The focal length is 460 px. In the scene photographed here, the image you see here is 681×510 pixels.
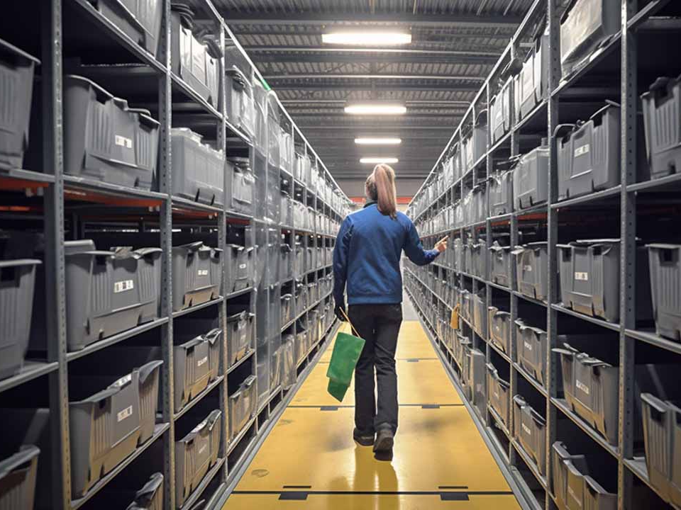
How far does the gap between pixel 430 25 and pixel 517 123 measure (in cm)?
315

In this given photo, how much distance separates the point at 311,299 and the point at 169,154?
13.3 feet

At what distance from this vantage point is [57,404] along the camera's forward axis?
1.37m

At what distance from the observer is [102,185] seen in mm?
1560

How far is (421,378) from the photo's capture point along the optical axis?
17.1 ft

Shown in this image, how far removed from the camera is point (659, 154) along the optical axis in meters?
1.37

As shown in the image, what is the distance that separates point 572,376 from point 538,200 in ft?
3.00

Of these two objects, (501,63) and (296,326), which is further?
(296,326)

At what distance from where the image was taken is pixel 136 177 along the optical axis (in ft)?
6.01

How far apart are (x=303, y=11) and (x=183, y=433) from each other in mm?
4636

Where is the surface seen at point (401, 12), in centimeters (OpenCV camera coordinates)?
(71, -279, 519)

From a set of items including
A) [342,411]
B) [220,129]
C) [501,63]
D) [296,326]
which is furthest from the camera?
[296,326]

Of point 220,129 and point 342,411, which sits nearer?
point 220,129

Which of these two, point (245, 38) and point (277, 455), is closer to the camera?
point (277, 455)

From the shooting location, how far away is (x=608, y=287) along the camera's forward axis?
1681mm

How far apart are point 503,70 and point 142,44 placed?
248 cm

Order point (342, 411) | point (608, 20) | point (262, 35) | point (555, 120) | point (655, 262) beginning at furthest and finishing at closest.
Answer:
1. point (262, 35)
2. point (342, 411)
3. point (555, 120)
4. point (608, 20)
5. point (655, 262)

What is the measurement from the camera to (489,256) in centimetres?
344

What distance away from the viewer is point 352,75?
710 cm

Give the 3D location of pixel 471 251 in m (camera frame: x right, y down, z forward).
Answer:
(1.20, -0.04, 4.10)

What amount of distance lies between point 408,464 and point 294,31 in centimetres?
517

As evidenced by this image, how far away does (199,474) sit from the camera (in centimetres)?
244

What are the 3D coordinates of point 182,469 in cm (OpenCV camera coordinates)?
(-75, 103, 223)
